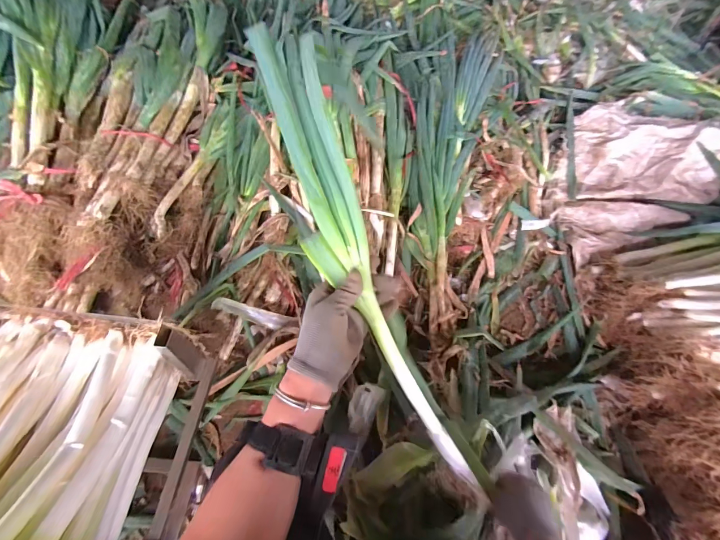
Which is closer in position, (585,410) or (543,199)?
(585,410)

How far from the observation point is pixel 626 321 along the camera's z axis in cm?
81.4

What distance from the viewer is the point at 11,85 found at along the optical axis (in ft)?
2.48

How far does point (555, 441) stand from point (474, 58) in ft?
3.90

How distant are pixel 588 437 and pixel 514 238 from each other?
537 millimetres

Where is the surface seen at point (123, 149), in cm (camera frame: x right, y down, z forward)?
(-54.4, -27.8, 74.5)

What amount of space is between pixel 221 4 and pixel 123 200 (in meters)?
0.67

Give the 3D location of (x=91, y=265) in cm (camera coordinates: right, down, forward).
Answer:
(-59.2, -1.1, 71.5)

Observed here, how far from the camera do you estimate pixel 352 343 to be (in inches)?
14.11

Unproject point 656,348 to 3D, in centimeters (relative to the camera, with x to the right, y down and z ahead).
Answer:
(67.5, 18.0, 73.9)

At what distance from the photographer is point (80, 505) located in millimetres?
399

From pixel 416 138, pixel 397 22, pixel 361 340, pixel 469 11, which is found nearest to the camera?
pixel 361 340

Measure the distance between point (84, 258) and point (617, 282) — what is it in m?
1.31

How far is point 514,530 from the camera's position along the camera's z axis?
0.41 m

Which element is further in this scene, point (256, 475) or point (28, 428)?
point (28, 428)

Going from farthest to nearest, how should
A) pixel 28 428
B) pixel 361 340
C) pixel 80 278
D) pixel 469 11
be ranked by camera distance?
pixel 469 11 → pixel 80 278 → pixel 28 428 → pixel 361 340

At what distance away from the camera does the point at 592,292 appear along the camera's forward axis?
2.932 feet

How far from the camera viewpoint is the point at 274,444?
294mm

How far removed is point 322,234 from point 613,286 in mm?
884

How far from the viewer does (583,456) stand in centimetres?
62.7

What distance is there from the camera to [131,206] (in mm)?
724

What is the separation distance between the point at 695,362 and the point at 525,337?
319 mm

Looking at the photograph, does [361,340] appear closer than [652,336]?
Yes
